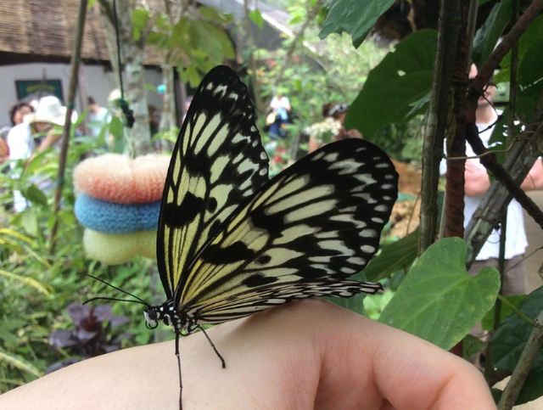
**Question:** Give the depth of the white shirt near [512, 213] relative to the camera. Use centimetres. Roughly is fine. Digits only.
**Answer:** 327

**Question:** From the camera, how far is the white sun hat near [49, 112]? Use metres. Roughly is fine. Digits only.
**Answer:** 4.30

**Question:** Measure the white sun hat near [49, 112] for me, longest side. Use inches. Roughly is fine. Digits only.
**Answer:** 13

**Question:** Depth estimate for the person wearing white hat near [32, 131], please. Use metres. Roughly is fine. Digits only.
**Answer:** 4.44

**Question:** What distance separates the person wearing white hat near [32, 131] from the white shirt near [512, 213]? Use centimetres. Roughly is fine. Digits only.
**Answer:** 296

